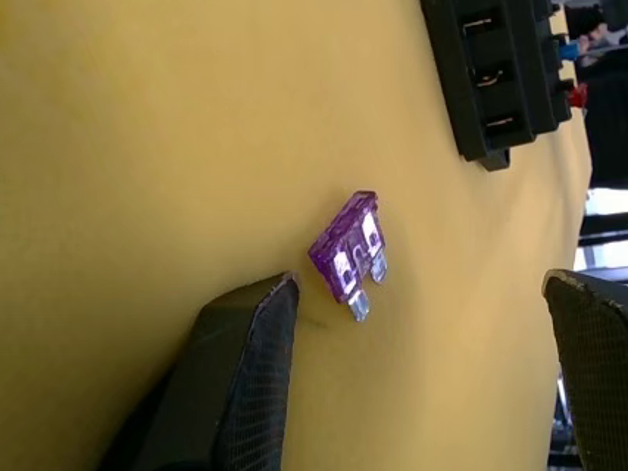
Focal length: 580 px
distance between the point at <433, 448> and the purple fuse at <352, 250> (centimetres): 5.6
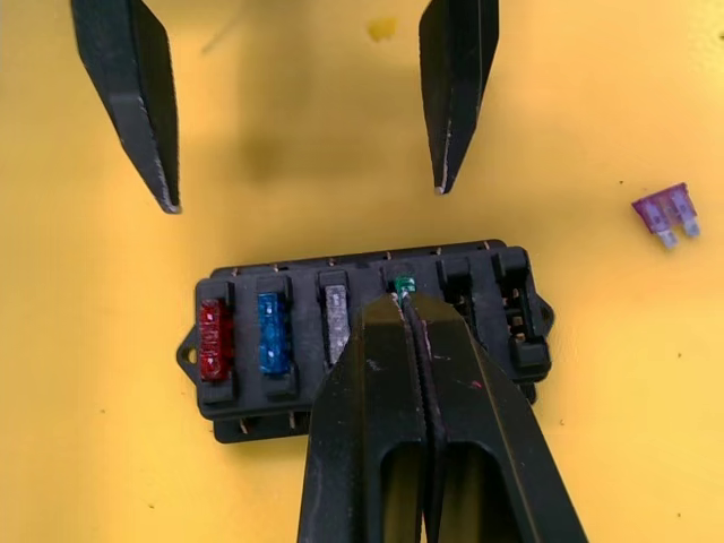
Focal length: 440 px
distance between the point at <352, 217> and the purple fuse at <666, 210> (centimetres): 10.6
